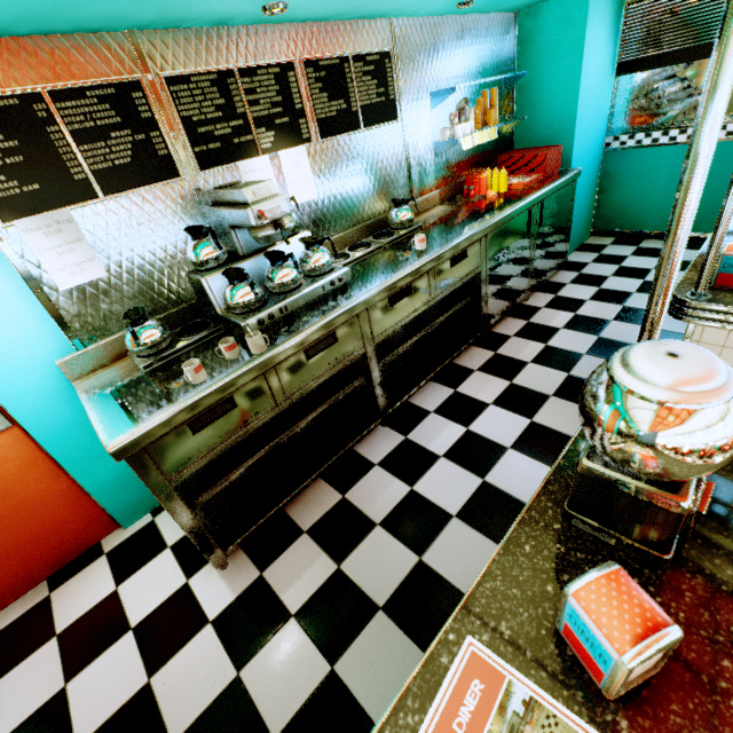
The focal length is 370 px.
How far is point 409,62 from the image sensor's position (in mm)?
3115

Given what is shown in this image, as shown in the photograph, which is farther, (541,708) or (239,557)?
(239,557)

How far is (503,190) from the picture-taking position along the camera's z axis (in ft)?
12.5

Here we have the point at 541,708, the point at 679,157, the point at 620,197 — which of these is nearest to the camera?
the point at 541,708

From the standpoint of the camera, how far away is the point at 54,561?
2.42 m

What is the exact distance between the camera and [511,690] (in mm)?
695

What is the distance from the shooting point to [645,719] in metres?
0.63

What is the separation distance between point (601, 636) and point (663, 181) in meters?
5.79

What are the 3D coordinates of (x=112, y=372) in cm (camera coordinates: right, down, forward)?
(-147, 4, 212)

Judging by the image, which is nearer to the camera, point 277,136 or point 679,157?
point 277,136

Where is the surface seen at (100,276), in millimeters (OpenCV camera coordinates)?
(-1487, -502, 2047)

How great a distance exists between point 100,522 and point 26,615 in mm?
578

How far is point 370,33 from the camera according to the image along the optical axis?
2.79 meters

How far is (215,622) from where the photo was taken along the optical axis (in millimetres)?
1998

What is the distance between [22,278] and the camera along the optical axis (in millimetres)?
1877

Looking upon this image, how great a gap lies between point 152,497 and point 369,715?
79.5 inches

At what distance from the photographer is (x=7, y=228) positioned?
1.77m

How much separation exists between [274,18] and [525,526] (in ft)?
9.75

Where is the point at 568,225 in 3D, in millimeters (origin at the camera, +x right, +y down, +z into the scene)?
(2392, -1673, 4336)

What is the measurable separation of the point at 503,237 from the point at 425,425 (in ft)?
6.19

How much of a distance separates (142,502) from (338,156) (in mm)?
3009

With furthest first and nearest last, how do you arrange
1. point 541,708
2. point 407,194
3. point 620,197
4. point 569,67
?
point 620,197, point 569,67, point 407,194, point 541,708

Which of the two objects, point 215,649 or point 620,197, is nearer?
point 215,649
